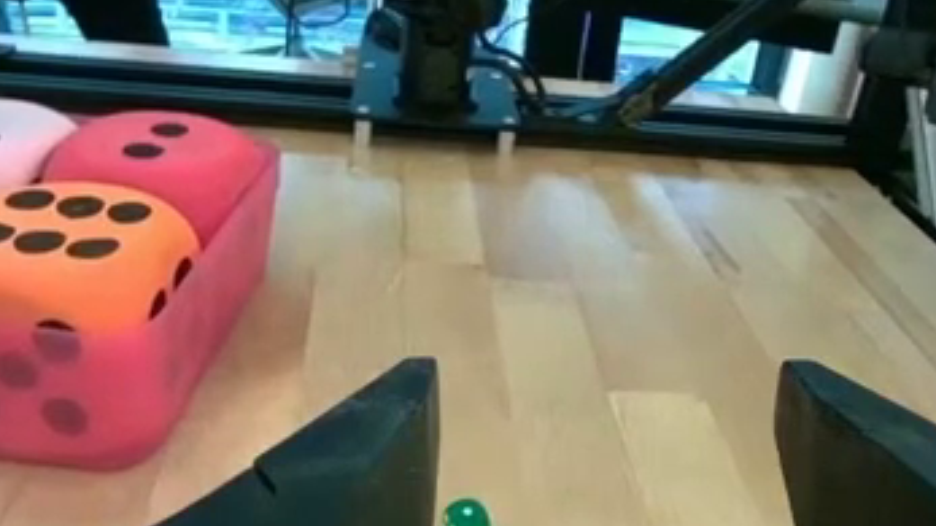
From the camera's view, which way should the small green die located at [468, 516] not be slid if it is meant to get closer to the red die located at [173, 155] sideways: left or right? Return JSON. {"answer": "right"}
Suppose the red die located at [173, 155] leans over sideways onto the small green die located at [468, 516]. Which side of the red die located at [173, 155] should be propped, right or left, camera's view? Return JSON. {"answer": "right"}
